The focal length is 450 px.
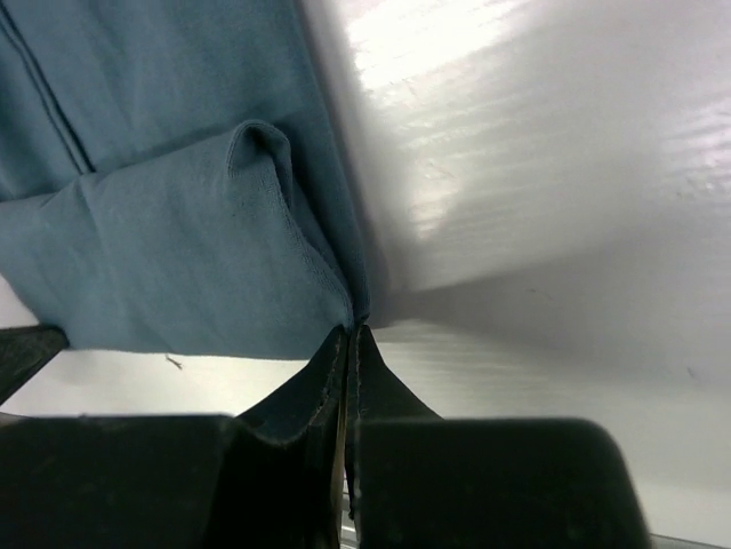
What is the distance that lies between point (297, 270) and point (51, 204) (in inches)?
5.53

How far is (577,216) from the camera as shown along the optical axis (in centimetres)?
11.5

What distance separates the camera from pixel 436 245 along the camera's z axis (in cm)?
13.9

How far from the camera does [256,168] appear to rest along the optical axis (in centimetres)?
13.7

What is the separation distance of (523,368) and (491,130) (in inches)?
2.98

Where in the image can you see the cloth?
(171,228)

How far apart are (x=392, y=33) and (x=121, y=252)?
14.4cm

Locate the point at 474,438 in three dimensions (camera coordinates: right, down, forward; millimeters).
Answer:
(8, 12, 33)

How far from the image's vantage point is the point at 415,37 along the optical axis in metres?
0.11

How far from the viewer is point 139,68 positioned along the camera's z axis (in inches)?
6.01

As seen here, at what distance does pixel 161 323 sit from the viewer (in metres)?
0.21

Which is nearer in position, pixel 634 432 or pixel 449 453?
pixel 449 453

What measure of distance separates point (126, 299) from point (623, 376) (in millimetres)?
209

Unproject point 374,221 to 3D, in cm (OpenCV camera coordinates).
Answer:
(0.2, -1.8, 14.6)

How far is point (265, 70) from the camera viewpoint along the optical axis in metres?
0.13

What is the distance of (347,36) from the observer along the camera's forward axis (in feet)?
0.40

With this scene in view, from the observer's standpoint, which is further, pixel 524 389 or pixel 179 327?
pixel 179 327

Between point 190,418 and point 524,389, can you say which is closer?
point 190,418
